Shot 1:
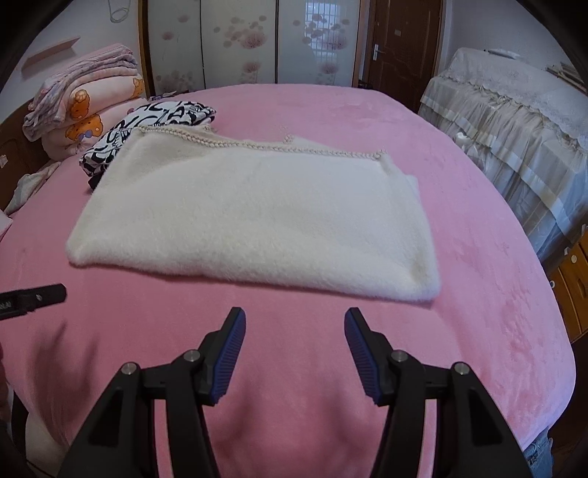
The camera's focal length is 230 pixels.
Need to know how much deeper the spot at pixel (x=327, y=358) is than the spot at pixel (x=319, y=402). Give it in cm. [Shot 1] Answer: Around 2.4 cm.
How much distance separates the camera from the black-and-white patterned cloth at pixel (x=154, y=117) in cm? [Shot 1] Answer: Around 44.2 cm.
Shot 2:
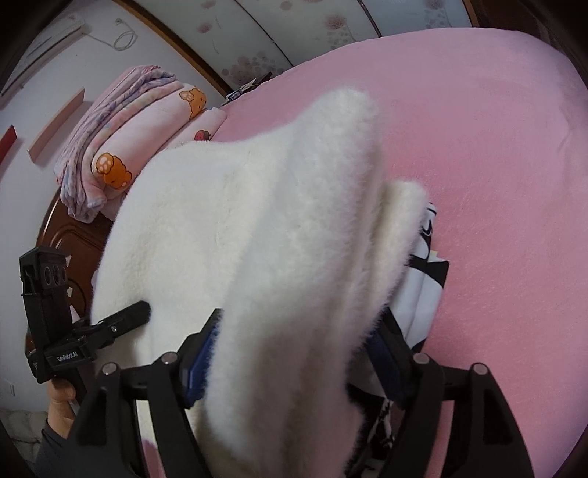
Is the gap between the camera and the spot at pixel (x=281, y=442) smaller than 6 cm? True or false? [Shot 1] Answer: False.
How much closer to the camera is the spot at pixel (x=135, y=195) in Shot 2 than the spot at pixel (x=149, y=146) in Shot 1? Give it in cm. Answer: 13.2 cm.
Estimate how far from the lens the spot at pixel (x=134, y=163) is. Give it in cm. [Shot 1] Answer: Around 31.5 cm.
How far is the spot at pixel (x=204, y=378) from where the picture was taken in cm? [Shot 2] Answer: Around 7.4 cm.
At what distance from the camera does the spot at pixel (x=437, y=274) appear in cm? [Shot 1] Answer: Around 22.5 cm.
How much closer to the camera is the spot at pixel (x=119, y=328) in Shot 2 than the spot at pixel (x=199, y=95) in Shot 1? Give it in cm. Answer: 87.3 cm.
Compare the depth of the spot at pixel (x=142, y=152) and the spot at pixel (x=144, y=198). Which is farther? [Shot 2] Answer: The spot at pixel (x=142, y=152).
